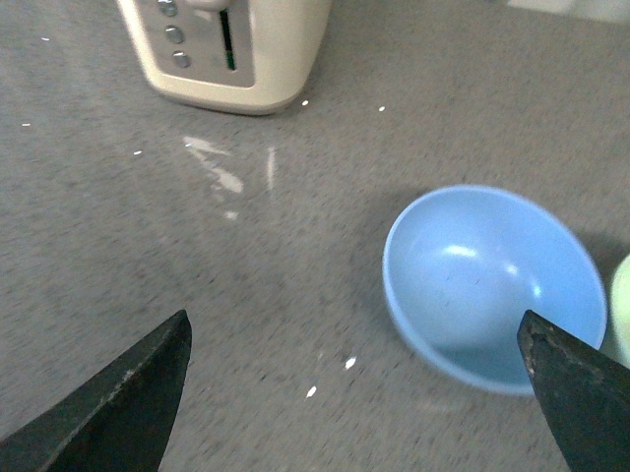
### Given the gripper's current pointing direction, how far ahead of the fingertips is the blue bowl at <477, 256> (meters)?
0.172 m

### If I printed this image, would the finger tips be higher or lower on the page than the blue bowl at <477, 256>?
lower

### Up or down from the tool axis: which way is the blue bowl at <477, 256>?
down

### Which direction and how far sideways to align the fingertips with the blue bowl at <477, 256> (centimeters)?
right by 11.4 cm

